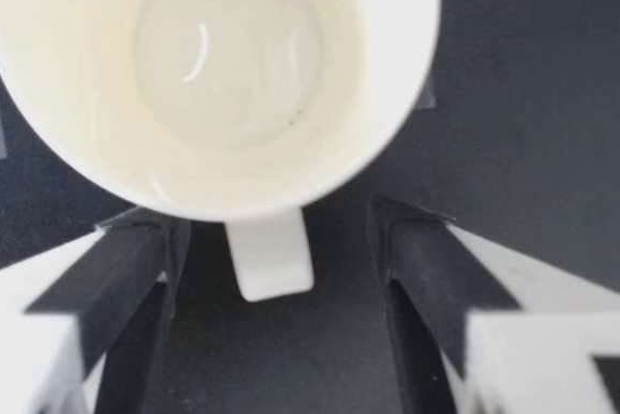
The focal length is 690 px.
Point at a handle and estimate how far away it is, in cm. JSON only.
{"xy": [270, 251], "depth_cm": 14.6}
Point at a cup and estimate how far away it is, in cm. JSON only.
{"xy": [282, 63], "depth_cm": 19.7}
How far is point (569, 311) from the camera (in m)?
0.070
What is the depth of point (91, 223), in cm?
20.6
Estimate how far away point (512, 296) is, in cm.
7.4
